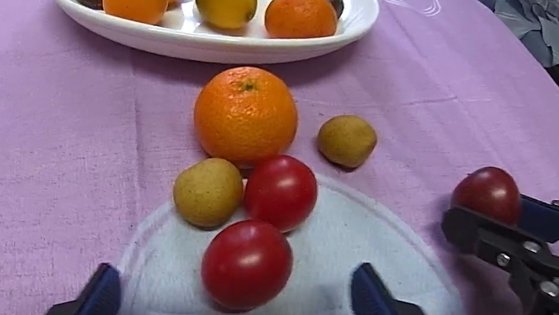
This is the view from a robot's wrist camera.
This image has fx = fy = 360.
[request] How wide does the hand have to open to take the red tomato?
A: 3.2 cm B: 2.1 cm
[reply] A: 3.2 cm
